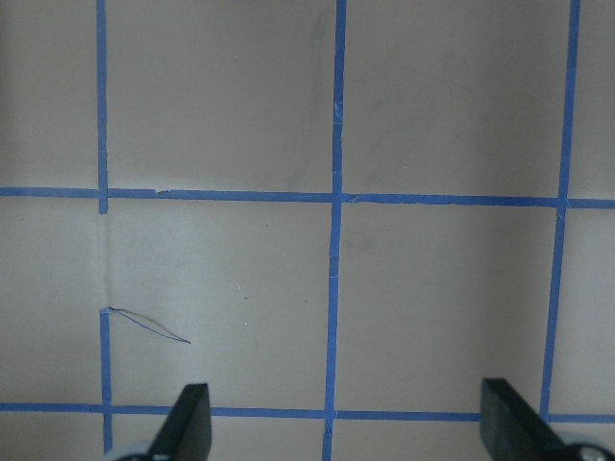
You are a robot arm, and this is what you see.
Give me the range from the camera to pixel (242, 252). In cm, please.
47.7cm
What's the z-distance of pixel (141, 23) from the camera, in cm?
45.3cm
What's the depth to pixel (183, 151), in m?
0.466m
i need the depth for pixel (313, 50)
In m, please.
0.457m
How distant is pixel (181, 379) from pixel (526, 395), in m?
0.382m
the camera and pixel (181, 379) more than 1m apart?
no
